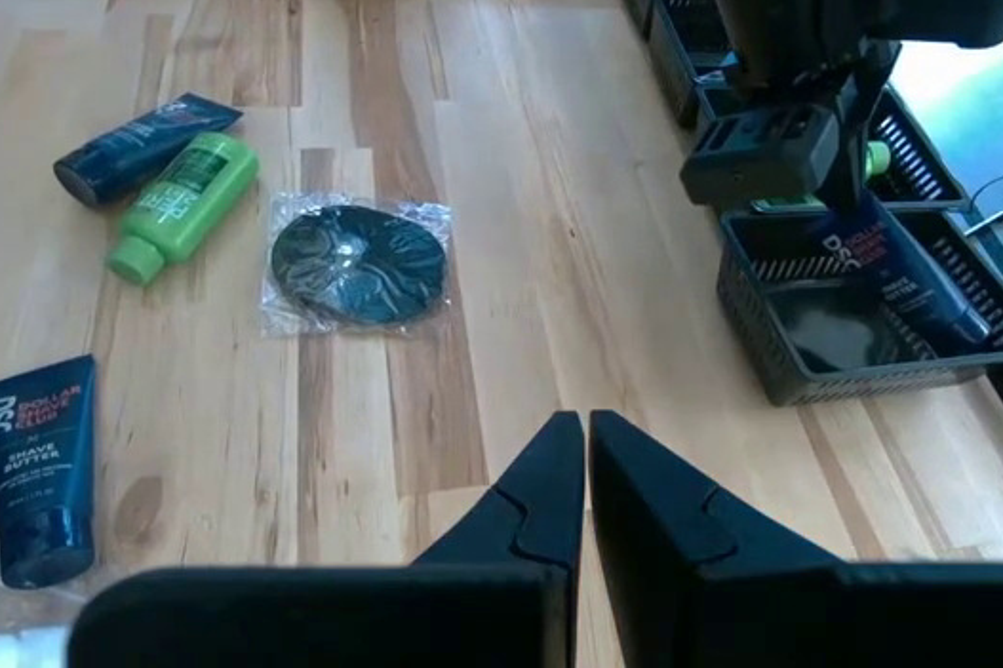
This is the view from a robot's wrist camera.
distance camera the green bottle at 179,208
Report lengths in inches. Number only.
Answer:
12.7
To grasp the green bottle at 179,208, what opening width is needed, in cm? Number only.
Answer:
4.0
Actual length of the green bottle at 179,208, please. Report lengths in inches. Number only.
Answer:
3.9
